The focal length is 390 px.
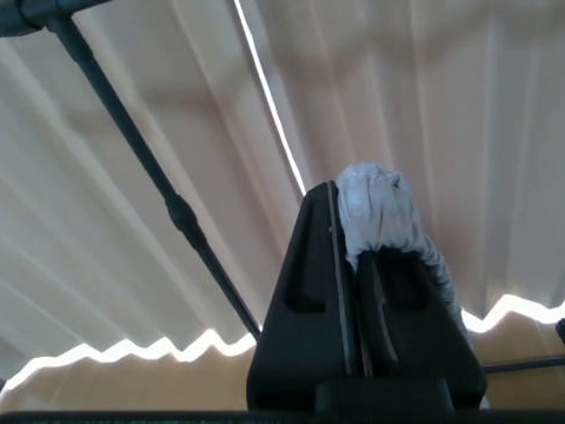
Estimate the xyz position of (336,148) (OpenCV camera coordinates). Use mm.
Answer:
(113, -134, 820)

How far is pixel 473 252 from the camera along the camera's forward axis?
972 millimetres

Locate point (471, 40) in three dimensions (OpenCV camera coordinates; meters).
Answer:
(0.317, -0.289, 0.631)

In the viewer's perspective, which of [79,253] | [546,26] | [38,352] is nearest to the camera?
[546,26]

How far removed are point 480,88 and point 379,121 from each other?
189mm

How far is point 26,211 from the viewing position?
1024 millimetres

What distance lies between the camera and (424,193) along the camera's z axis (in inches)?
35.18

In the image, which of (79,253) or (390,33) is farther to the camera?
(79,253)

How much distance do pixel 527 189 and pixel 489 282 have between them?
315 millimetres

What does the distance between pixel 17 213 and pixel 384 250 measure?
117.0cm

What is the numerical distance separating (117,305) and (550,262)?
1.28m

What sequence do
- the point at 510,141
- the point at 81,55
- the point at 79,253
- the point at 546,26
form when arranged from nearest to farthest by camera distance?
the point at 81,55
the point at 546,26
the point at 510,141
the point at 79,253

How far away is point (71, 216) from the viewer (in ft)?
3.36

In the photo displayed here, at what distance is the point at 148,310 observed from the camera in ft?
4.22

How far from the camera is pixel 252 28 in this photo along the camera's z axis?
0.64 metres

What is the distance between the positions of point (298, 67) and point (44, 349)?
5.061 ft

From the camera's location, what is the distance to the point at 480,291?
106.4 centimetres

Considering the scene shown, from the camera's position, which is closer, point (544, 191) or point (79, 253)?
point (544, 191)

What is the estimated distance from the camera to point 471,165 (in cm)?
79.8

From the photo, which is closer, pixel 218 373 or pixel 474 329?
pixel 474 329

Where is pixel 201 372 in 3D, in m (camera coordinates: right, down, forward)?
(-0.277, 0.557, 1.380)

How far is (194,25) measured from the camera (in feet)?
2.23

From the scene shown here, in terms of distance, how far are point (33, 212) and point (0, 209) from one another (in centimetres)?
9.1
